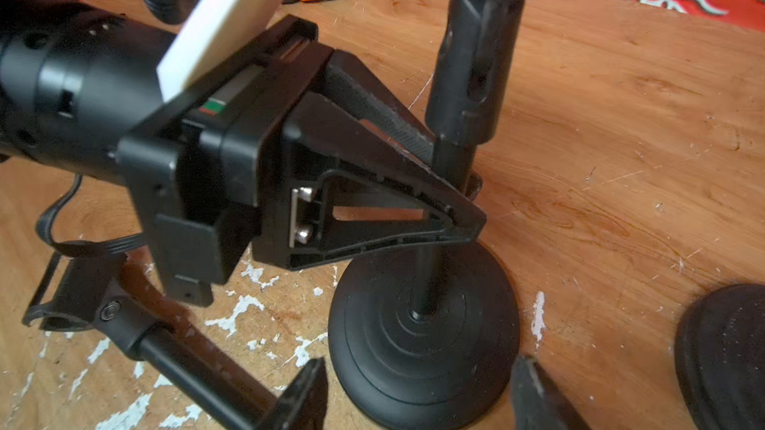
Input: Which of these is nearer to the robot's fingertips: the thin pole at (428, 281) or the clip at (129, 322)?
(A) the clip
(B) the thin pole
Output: B
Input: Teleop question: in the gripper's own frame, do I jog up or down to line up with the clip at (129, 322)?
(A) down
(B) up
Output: A
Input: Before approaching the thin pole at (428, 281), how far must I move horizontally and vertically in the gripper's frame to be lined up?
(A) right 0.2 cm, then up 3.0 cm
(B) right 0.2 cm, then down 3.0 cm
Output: B
